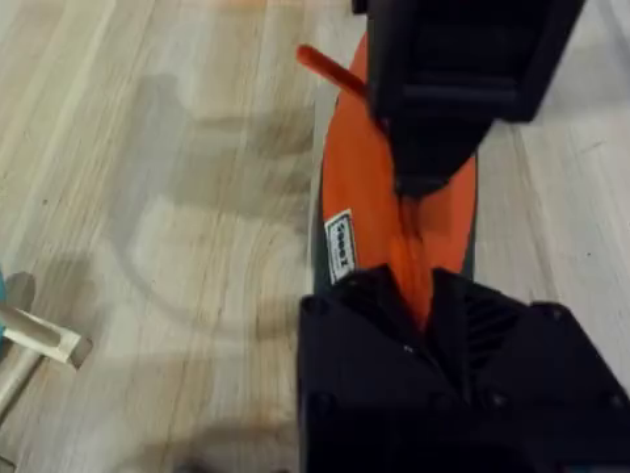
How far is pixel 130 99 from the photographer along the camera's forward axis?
1.161 ft

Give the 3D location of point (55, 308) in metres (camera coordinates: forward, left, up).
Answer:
(0.270, 0.151, -0.042)

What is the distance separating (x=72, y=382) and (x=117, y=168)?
14.4cm

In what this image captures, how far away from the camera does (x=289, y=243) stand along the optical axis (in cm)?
28.7

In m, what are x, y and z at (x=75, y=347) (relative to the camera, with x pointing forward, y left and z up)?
(0.244, 0.126, -0.058)

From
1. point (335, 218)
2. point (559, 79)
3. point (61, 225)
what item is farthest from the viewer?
point (559, 79)

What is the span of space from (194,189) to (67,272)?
9.3cm

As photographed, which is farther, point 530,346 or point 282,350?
point 282,350

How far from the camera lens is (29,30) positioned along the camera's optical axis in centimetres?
40.2

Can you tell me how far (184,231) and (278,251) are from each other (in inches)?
2.43

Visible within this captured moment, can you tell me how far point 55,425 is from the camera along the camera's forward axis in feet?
0.78

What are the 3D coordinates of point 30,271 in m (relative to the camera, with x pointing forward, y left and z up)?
(0.283, 0.174, -0.021)

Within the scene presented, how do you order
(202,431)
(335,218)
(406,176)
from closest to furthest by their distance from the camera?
(406,176)
(335,218)
(202,431)

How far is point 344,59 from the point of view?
365mm

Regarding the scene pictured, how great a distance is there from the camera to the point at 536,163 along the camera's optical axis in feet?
1.02

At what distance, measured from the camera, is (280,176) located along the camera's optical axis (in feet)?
1.02

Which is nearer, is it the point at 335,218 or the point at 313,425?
the point at 313,425

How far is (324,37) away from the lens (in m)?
0.38

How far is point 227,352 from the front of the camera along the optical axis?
254mm

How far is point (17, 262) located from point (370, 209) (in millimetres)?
227

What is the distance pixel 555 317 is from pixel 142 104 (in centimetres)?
30.9

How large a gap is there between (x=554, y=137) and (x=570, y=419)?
0.25 metres

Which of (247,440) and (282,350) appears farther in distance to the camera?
(282,350)
